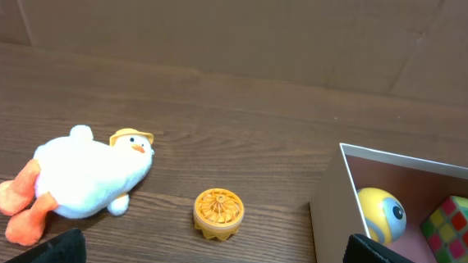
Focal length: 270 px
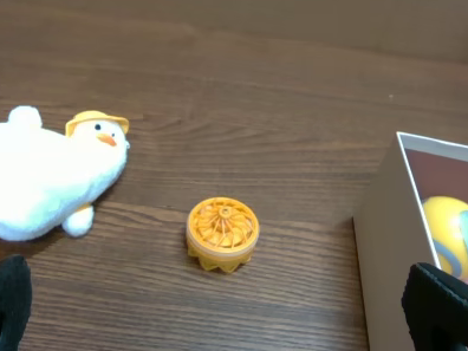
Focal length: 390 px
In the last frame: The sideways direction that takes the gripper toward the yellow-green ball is right.
